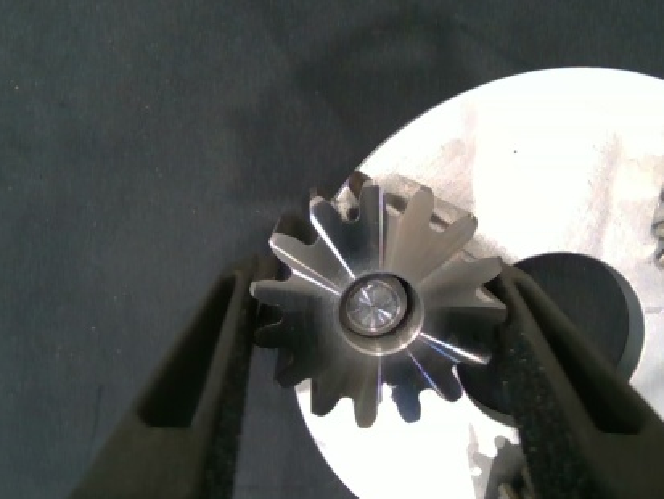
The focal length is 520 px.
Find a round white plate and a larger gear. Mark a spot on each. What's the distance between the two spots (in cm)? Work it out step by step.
Round white plate: pixel (569, 177), depth ~ 12.9 cm
Larger gear: pixel (377, 306), depth ~ 10.7 cm
Difference across the image ~ 5.9 cm
Depth difference = 12.9 - 10.7 = 2.2 cm
Distance = sqrt(difference across the image**2 + depth difference**2) = sqrt(5.9**2 + 2.2**2) = 6.3 cm
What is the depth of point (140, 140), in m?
0.131
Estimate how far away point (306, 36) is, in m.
0.125
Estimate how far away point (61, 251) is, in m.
0.138
